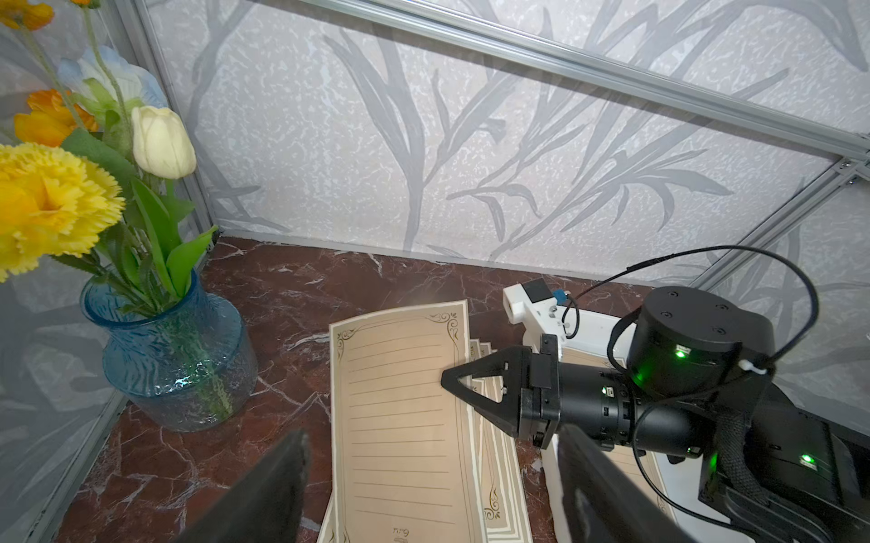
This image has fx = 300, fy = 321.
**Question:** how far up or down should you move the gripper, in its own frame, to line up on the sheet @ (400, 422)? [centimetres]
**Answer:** down by 15.9 centimetres

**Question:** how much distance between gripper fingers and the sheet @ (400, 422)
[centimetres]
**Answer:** 20.8 centimetres

